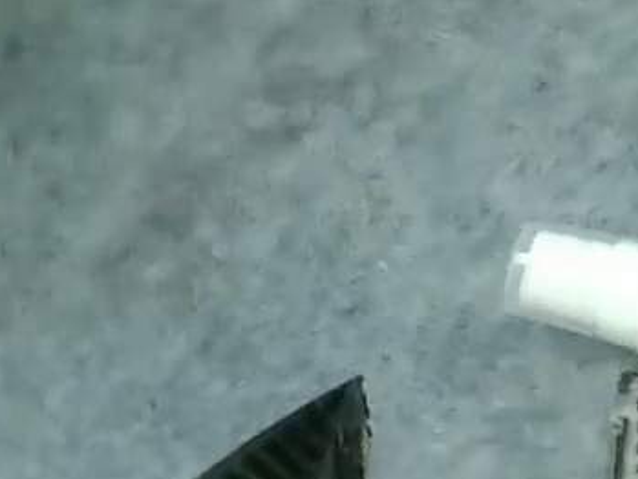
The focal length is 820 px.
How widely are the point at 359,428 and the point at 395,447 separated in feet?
0.15

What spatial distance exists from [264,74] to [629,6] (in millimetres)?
71

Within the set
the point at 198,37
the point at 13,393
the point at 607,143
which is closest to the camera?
the point at 607,143

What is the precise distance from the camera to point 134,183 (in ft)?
0.61

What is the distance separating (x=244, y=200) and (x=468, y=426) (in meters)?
0.07

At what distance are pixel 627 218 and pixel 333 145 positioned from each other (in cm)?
5.8

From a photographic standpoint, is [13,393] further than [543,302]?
Yes

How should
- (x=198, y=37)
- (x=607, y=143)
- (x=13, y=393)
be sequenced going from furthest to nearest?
(x=13, y=393)
(x=198, y=37)
(x=607, y=143)

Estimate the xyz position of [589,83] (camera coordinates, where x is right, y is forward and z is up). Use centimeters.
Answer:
(4.8, 14.6, 2.8)

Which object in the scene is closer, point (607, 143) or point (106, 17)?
point (607, 143)

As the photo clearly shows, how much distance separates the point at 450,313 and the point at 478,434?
0.02 m

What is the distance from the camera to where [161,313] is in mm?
184

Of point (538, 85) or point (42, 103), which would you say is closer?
point (538, 85)

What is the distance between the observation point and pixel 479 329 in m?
0.16

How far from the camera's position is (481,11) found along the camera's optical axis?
6.02 inches

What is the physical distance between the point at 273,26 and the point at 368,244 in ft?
0.16

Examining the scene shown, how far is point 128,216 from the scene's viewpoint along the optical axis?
0.610 ft

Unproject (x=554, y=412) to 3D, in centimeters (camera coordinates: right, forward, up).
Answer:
(4.4, 15.1, -3.2)

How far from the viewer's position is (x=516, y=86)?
0.15m

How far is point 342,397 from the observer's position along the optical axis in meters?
0.12

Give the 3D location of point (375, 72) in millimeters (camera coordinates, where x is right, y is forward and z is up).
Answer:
(11, 162, 32)

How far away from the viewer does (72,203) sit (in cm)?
19.1

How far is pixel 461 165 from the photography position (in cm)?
15.6
